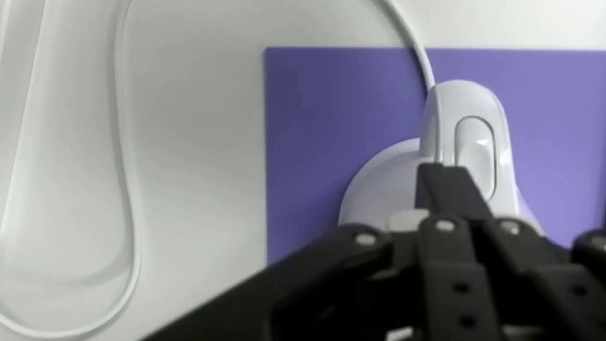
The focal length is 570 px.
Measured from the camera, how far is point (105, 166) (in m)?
0.443

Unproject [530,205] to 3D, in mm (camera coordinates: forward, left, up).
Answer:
(404, -164, -26)

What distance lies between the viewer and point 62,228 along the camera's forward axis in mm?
461

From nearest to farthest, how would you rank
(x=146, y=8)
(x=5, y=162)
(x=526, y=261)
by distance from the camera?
(x=526, y=261) < (x=146, y=8) < (x=5, y=162)

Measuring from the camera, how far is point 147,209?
0.447 metres

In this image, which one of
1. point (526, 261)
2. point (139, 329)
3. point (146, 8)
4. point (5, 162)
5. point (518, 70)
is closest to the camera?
point (526, 261)

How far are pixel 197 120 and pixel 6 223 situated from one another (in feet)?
0.583

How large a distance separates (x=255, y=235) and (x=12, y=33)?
219 mm

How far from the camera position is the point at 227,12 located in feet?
1.313

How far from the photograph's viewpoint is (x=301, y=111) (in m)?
0.410

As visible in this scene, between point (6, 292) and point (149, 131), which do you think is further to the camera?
point (6, 292)

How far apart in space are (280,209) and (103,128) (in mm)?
145

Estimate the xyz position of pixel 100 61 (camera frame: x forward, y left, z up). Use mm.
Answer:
(423, 147, 79)

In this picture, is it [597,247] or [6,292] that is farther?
[6,292]

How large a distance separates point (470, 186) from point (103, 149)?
0.349 meters

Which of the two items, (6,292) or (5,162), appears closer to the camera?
(5,162)

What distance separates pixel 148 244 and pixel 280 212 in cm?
10.8

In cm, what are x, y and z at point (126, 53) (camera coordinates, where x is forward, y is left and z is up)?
(41.8, 12.7, 8.5)

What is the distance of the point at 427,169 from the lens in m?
0.163

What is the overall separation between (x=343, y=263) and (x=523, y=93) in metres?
0.316

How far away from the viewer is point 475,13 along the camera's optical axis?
1.232 ft

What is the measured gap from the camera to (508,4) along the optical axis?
0.371m

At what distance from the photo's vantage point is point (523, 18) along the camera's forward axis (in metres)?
0.372
